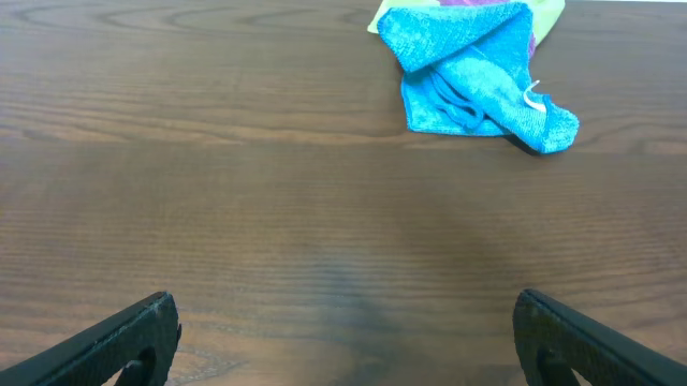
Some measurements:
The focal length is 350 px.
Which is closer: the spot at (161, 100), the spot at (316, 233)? the spot at (316, 233)
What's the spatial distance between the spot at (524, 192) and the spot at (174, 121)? 318 millimeters
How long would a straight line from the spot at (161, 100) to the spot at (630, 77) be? 515 millimeters
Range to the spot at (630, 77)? 393 millimeters
